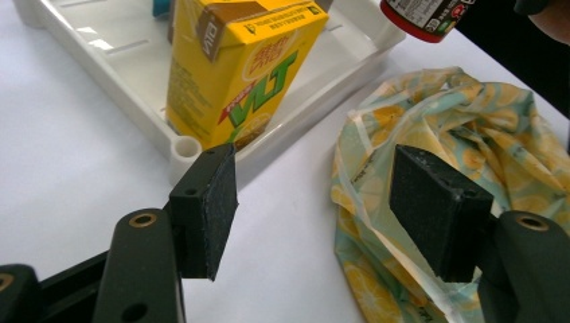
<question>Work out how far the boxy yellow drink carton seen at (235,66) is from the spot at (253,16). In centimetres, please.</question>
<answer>2.3 centimetres</answer>
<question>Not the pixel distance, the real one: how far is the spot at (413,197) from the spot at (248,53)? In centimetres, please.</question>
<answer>8.5 centimetres</answer>
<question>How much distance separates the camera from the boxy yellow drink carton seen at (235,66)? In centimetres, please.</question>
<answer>12.4 centimetres</answer>
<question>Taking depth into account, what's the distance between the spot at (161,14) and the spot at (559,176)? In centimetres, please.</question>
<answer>39.2 centimetres</answer>
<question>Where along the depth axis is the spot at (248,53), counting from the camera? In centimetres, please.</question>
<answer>12.1 centimetres</answer>
